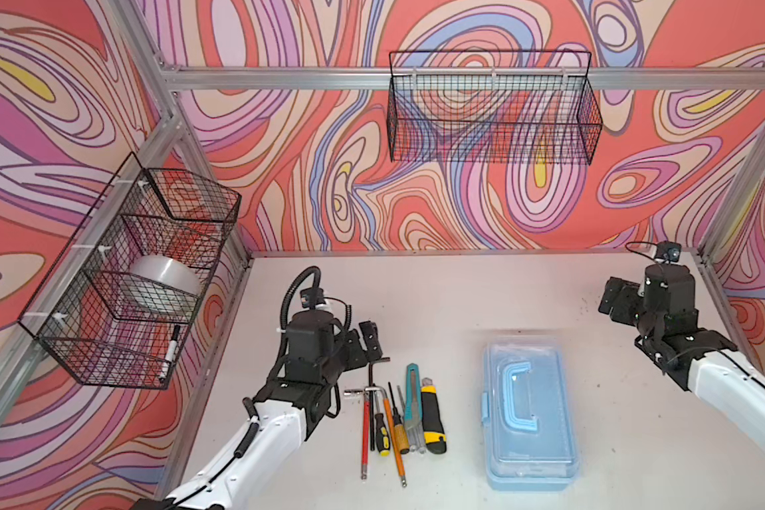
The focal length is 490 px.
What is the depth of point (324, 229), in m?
1.225
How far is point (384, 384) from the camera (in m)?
0.996
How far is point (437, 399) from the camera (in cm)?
97.1
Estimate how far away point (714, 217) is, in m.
1.216
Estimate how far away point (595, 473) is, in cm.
87.9
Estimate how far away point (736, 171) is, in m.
1.110
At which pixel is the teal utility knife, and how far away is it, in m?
(413, 383), 0.984 m
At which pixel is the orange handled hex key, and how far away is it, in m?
(384, 397), 0.971 m
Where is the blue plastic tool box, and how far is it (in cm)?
(528, 423), 81.1 cm
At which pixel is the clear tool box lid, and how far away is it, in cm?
(528, 416), 81.5 cm
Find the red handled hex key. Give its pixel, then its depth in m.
(365, 415), 0.941 m
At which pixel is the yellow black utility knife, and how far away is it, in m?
(433, 432), 0.917 m
